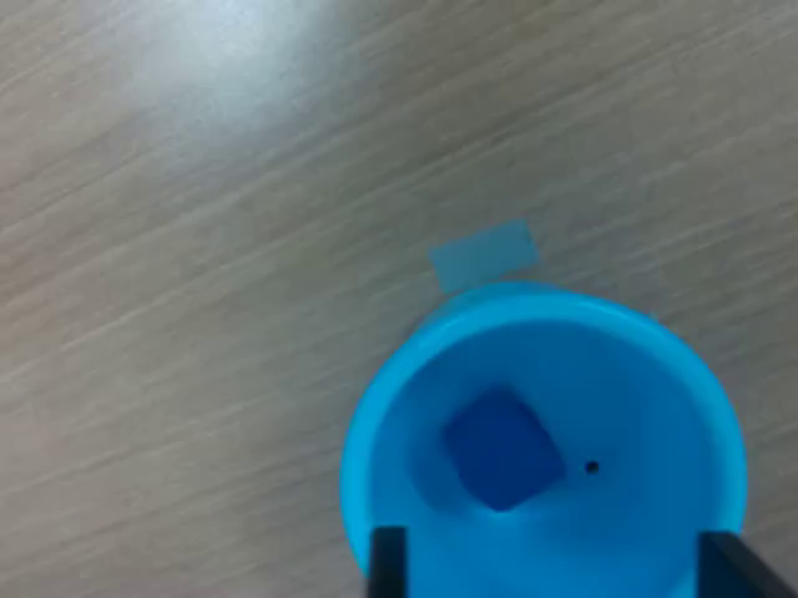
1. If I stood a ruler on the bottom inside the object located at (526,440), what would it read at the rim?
3 inches.
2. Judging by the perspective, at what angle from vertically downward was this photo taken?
12°.
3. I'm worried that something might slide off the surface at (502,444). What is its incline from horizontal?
14°.
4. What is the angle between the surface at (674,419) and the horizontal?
85°.
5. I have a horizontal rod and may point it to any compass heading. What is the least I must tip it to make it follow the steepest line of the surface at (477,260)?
5°.
